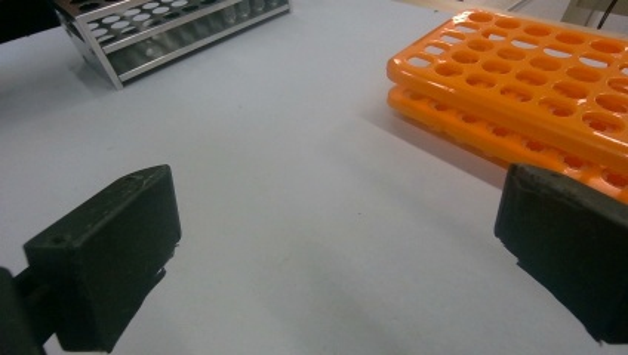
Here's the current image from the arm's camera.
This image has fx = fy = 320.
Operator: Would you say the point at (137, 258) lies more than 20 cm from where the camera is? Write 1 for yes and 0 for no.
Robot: 0
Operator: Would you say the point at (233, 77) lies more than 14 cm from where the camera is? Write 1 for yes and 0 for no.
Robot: 1
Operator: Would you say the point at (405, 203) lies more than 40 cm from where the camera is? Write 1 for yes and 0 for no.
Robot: 0
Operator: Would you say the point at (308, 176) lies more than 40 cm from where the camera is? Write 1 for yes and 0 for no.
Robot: 0
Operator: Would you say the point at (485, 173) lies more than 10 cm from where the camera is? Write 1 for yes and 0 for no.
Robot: 1
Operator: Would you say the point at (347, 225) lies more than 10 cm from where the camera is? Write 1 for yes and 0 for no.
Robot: 1
